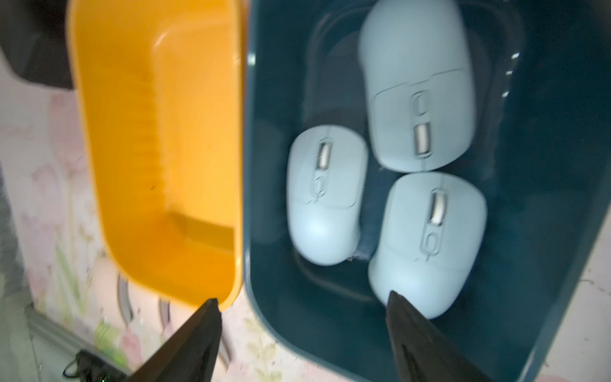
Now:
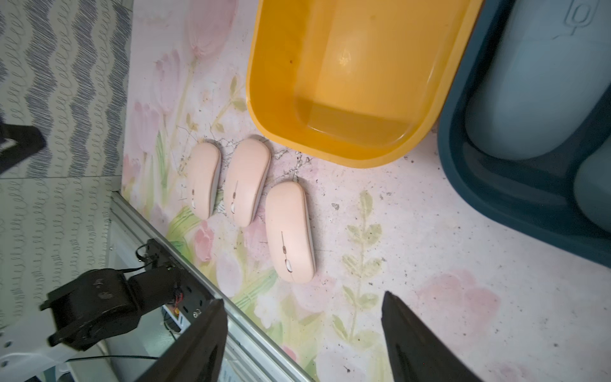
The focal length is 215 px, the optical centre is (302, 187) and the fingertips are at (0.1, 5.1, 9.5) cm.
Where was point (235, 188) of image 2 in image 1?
[139, 302]
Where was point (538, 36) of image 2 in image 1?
[300, 200]
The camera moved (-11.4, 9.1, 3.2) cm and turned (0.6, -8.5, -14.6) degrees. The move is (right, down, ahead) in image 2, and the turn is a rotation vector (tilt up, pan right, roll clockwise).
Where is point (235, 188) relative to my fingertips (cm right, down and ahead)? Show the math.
In image 1: (139, 302)
Lens distortion: small
With the camera's turn undone = (139, 302) rotated by (-0.6, 8.5, 14.6) degrees = (163, 256)
Disparity in x = 163 - 235 = -72 px
Pixels from centre = 163 - 302 = -139 px
Depth = (focal length * move right - pixels from centre * move ahead) / disparity = (215 * (-11.4) - (-139) * 3.2) / (-72) = (-2451 - (-444.8)) / (-72) = -2006.2 / (-72) = 27.9 cm
Right of the camera = (x - centre x) * depth / focal length = (235 - 302) * 27.9 / 215 = -8.7 cm
Down from the camera = (y - centre y) * depth / focal length = (188 - 187) * 27.9 / 215 = 0.1 cm
Offset = (right, down, depth) - fingertips = (-8.7, 0.1, 27.9) - (0.1, 5.1, 9.5) = (-8.8, -5.0, 18.4) cm
Would closing now pinch that exact spot? no
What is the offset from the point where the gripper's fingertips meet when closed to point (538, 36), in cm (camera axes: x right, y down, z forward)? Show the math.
In image 1: (300, 200)
Lens distortion: small
With the camera's turn undone = (300, 200) rotated by (-0.6, 8.5, 14.6) degrees = (328, 206)
Disparity in x = 328 - 538 = -210 px
Pixels from centre = 328 - 302 = 26 px
Depth = (focal length * move right - pixels from centre * move ahead) / disparity = (215 * (-11.4) - 26 * 3.2) / (-210) = (-2451 - 83.2) / (-210) = -2534.2 / (-210) = 12.1 cm
Right of the camera ≈ 13.4 cm
Down from the camera ≈ -8.0 cm
Offset = (right, down, depth) - fingertips = (13.4, -8.0, 12.1) - (0.1, 5.1, 9.5) = (13.3, -13.1, 2.6) cm
Would closing now pinch that exact spot? no
